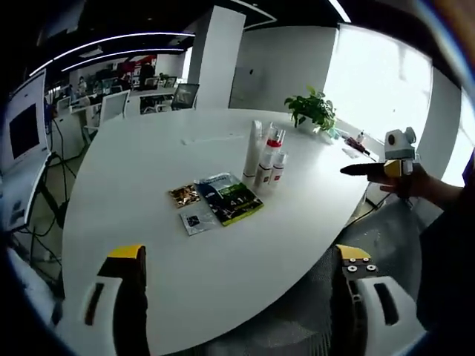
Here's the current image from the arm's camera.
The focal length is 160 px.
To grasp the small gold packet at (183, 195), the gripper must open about 6.0 cm.
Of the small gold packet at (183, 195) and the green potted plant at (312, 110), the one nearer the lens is the small gold packet.
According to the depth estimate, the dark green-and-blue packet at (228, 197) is 37.5 cm from the camera.
